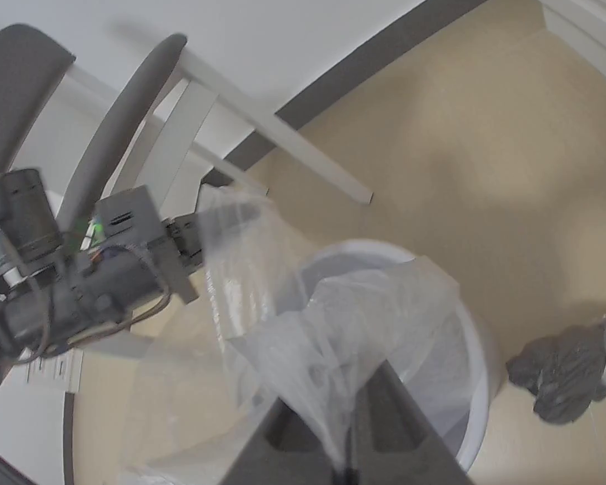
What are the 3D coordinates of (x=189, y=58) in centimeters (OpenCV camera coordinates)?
(-14.1, -20.8, 28.5)

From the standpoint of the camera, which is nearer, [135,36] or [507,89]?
[507,89]

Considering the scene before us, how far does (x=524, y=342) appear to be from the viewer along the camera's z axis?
303 millimetres

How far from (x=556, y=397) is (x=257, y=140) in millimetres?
895

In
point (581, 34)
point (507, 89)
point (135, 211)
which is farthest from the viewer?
point (507, 89)

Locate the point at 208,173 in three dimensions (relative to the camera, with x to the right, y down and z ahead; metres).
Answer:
(-0.337, -0.232, 0.972)

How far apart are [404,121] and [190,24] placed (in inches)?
21.51

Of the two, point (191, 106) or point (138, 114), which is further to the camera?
point (191, 106)

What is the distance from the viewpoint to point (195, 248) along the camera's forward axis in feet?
0.692

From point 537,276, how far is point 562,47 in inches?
17.01

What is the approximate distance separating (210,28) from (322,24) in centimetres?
26.8

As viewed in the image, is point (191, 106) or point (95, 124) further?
point (95, 124)

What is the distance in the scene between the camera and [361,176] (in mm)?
593

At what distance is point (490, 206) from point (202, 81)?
44.4 centimetres

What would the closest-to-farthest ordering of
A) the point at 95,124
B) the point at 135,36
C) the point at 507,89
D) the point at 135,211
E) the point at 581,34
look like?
1. the point at 135,211
2. the point at 581,34
3. the point at 507,89
4. the point at 135,36
5. the point at 95,124

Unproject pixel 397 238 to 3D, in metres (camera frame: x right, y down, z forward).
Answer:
(0.167, -0.005, 0.488)

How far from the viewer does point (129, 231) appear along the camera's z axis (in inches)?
7.25

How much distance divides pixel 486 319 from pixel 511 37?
0.554 meters

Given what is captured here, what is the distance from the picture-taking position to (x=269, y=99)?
2.393ft

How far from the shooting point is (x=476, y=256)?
379 millimetres

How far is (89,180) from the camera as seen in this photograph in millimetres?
243

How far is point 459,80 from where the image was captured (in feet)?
1.544

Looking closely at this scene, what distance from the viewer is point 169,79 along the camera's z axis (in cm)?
28.9
